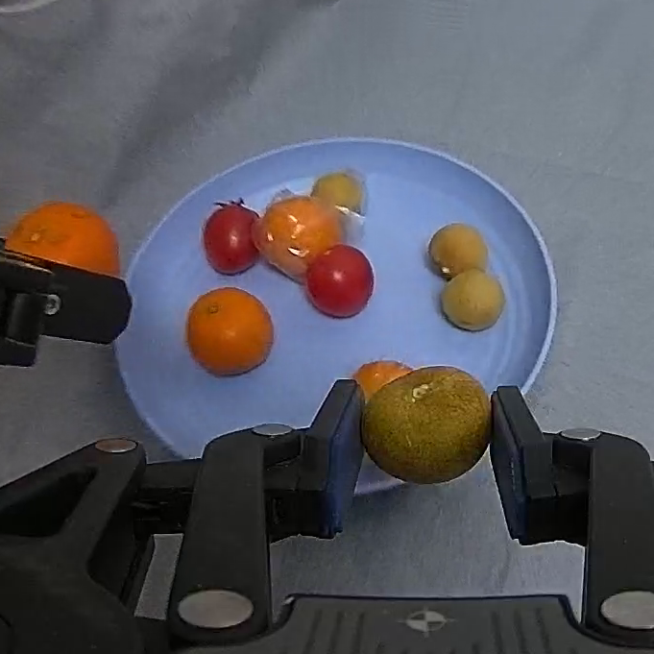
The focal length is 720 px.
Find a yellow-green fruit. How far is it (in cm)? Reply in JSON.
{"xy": [426, 424], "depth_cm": 13.0}
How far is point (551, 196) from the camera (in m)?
0.386
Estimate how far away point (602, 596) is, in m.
0.060
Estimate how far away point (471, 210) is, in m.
0.358
